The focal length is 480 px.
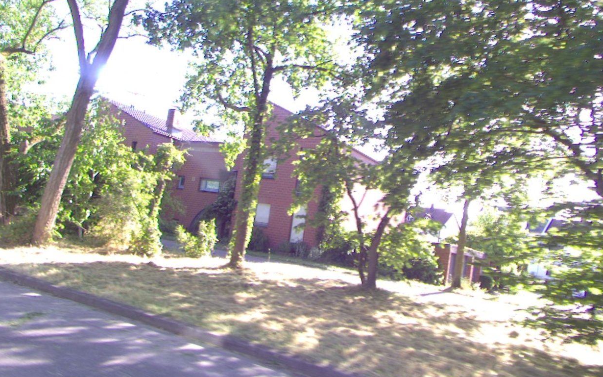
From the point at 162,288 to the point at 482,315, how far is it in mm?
7736

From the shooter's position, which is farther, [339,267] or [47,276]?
[339,267]

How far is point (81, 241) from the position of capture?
15.2m

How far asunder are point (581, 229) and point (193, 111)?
48.0 ft

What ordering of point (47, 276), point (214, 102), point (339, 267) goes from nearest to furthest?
point (47, 276) → point (214, 102) → point (339, 267)

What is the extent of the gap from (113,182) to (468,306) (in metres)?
11.2

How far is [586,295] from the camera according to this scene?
25.1ft

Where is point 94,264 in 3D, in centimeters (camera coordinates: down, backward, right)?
(158, -1044, -444)

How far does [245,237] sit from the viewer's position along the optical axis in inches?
557

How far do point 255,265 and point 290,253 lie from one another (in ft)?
23.6

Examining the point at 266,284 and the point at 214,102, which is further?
the point at 214,102

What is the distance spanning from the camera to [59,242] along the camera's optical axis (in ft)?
46.2

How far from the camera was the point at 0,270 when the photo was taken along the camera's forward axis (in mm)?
8746

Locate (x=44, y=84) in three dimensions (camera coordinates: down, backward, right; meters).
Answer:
(-4.42, -22.03, -11.37)

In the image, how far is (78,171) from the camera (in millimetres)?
14110

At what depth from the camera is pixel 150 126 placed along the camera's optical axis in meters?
32.5

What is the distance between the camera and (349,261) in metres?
22.8

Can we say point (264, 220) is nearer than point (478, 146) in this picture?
No

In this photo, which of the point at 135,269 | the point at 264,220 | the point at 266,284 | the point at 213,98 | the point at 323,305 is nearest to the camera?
the point at 323,305

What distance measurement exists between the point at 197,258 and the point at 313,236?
31.8 feet

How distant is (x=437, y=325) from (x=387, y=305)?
1.84m

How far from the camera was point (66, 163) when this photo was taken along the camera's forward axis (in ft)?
37.6

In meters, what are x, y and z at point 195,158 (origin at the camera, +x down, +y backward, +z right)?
(-1.88, -31.83, -6.86)
